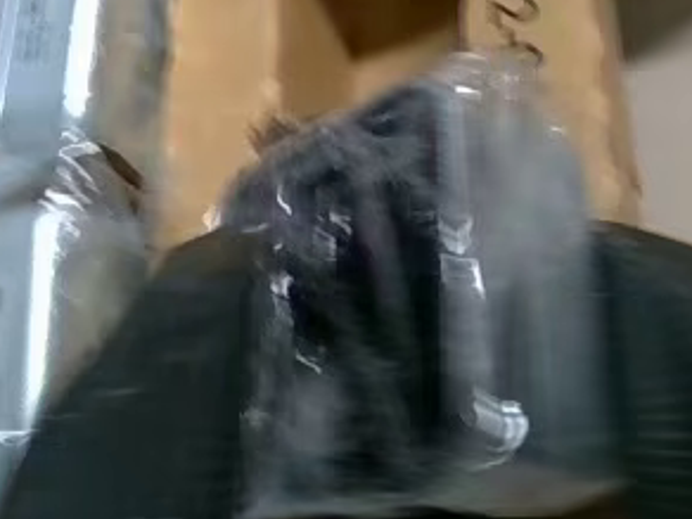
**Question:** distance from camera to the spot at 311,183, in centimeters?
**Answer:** 10.5 centimeters or so.

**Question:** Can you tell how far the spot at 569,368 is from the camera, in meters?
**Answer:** Somewhere near 0.091 meters.

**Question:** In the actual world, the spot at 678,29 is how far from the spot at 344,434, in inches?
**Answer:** The distance is about 3.6 inches.

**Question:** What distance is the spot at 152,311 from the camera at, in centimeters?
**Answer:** Around 9.6 centimeters.

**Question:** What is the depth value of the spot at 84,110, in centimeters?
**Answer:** It's 12.3 centimeters away.

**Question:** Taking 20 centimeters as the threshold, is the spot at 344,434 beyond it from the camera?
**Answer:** No.

